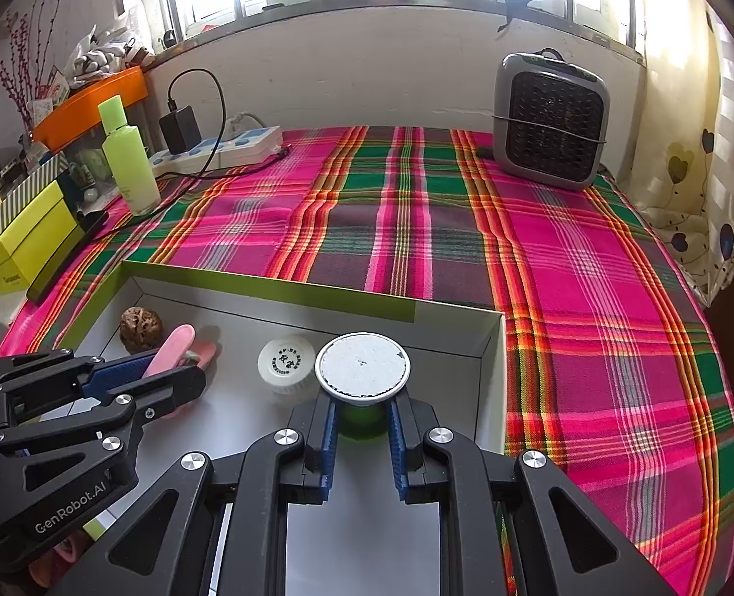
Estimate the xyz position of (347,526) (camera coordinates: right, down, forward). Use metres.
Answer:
(-0.007, 0.089, 0.095)

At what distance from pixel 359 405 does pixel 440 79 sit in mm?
493

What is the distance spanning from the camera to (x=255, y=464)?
0.065 meters

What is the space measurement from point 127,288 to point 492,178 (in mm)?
333

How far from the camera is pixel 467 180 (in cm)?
26.5

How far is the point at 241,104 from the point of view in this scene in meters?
0.447

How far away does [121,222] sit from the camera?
28.4 cm

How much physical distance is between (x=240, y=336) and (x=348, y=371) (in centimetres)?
8.3

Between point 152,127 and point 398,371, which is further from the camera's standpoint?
point 152,127

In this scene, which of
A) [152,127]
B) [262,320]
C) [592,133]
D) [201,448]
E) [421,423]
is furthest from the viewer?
[152,127]

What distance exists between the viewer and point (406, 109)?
433mm

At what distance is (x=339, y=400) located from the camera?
0.099 m

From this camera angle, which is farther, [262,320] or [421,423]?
[262,320]

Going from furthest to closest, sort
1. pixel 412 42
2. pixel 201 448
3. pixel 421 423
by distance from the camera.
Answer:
pixel 412 42 > pixel 201 448 > pixel 421 423

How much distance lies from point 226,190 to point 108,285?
171mm

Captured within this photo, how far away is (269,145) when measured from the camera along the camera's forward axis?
0.340 metres

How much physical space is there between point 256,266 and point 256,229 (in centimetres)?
4.9

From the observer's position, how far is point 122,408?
82 mm

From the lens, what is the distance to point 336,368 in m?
0.107

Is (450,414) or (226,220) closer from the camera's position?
(450,414)

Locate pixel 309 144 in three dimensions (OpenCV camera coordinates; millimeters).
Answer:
(-73, -199, 356)

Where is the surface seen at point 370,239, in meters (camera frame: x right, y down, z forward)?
(0.003, -0.040, 0.209)

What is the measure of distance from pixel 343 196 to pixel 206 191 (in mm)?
166
